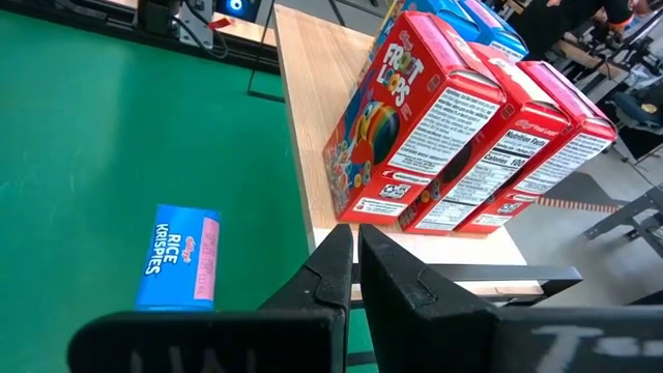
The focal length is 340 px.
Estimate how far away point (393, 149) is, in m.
0.19
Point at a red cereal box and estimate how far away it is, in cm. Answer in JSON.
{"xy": [427, 98], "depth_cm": 16.6}
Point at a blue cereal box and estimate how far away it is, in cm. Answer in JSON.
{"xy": [178, 278], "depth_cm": 19.0}
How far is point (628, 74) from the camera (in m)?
2.90
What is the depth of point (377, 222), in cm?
23.7
